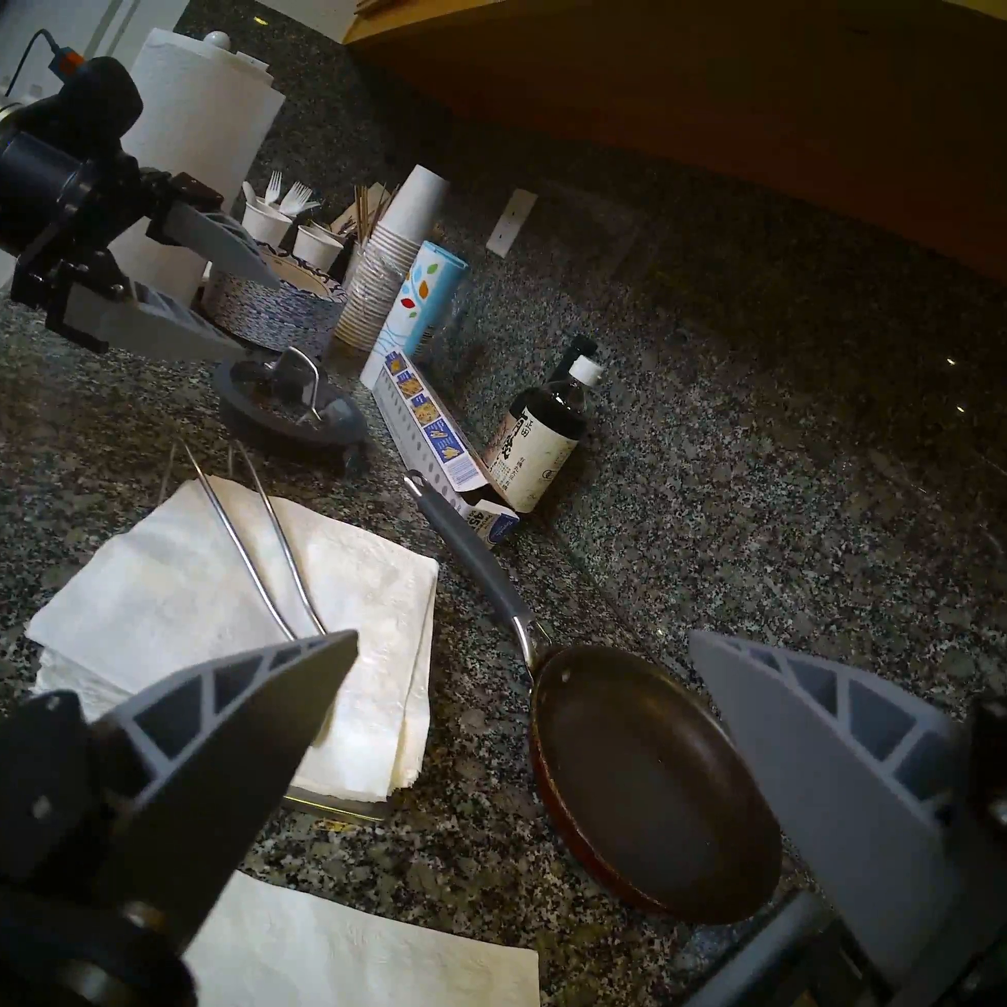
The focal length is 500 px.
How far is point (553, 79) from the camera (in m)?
0.532
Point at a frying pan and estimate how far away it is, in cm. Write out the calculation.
Position in the image: (650, 795)
Opposite edges: (477, 535), (734, 920)
Span in the image = √((734 − 477)² + (920 − 535)²) = 463 px
Actual span ≈ 30.4 cm
Distance = focal length × actual span ÷ span in the image = 500 × 30.4 ÷ 463 = 32.8 cm
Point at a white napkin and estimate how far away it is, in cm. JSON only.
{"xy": [163, 601], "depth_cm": 21.3}
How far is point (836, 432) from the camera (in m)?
0.408
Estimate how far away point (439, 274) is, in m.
0.626
